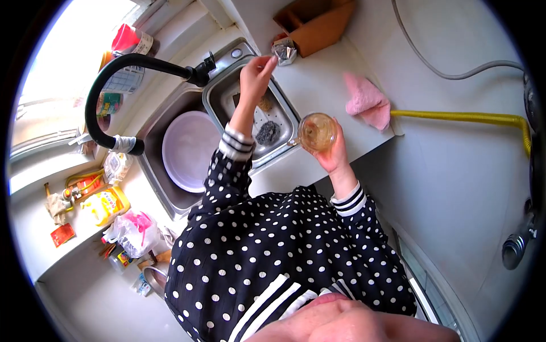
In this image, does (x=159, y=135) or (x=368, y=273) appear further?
(x=159, y=135)

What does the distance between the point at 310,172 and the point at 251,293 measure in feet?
1.244

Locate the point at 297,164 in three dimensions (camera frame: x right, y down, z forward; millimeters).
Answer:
(60, -27, 487)

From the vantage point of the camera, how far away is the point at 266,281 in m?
0.182

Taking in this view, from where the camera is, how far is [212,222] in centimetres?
22.7

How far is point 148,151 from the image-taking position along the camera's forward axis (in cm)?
62.2

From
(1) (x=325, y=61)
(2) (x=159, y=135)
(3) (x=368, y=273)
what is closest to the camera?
(3) (x=368, y=273)

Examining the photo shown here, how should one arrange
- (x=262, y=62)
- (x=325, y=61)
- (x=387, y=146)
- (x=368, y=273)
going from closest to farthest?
1. (x=368, y=273)
2. (x=262, y=62)
3. (x=325, y=61)
4. (x=387, y=146)

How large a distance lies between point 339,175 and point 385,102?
22.9cm

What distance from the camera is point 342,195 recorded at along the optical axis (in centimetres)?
37.3

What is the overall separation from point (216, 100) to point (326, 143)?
41.2cm

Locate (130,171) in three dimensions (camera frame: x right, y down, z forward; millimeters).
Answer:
(-660, -13, 581)

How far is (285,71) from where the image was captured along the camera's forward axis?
0.440m

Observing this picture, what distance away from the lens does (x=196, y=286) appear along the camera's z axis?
15.2 cm

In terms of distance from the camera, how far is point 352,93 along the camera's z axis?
37.7cm

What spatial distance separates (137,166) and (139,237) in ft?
0.966

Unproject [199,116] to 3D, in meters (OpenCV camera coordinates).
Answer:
(-0.337, -0.254, 0.681)

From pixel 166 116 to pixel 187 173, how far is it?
0.892 feet

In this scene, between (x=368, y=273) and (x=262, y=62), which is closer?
(x=368, y=273)

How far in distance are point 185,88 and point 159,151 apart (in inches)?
12.50

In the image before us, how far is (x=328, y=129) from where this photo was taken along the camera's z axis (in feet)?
1.222

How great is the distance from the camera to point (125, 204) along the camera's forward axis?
596mm
